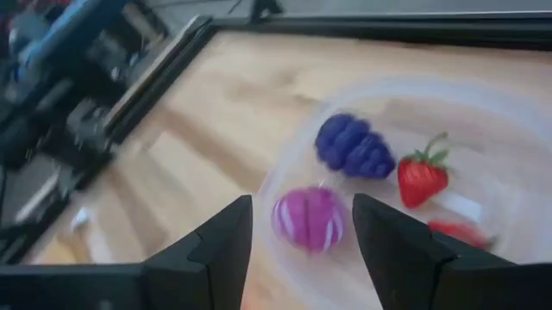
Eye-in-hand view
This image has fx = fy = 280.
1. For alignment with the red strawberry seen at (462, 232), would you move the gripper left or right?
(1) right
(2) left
1
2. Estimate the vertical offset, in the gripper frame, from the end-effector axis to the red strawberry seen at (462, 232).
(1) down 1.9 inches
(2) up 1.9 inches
1
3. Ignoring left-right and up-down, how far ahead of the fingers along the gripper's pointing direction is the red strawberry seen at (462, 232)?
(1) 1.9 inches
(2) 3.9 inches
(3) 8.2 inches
1
